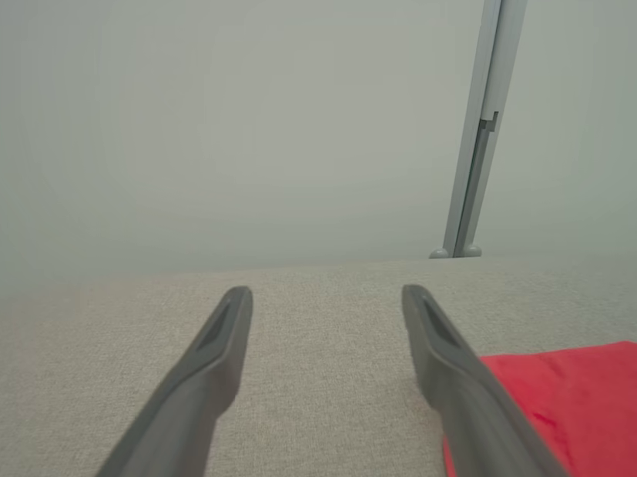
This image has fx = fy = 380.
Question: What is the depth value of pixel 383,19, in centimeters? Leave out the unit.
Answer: 60.2

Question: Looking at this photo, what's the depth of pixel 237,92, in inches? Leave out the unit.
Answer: 24.2

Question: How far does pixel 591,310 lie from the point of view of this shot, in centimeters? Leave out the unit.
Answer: 33.4

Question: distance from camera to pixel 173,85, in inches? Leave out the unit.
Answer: 23.6

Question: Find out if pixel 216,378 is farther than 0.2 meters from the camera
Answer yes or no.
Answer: No.

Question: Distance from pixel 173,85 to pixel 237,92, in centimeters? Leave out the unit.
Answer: 9.5

